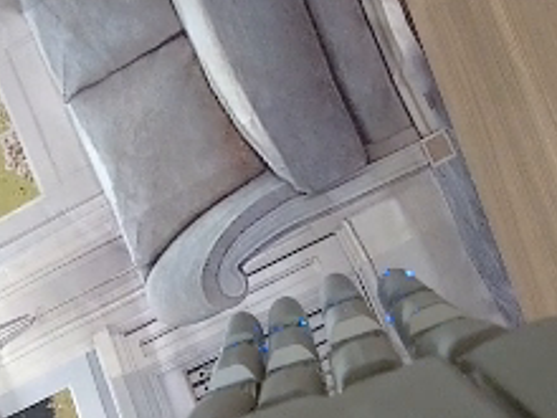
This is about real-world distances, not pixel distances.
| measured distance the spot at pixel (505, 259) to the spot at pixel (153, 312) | 35.2 centimeters |
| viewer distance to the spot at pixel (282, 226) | 60.1 centimeters |
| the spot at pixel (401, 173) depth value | 60.7 centimeters |
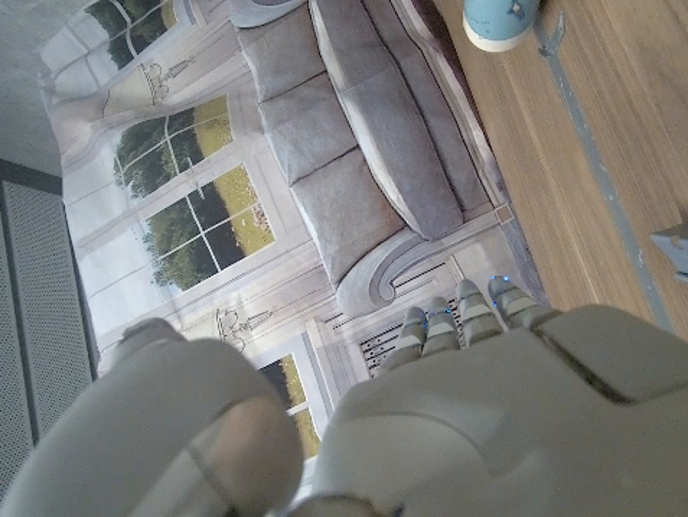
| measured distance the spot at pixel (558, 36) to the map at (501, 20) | 5.0 centimeters |
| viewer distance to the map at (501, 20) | 25.6 centimeters |
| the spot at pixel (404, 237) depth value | 58.3 centimeters |
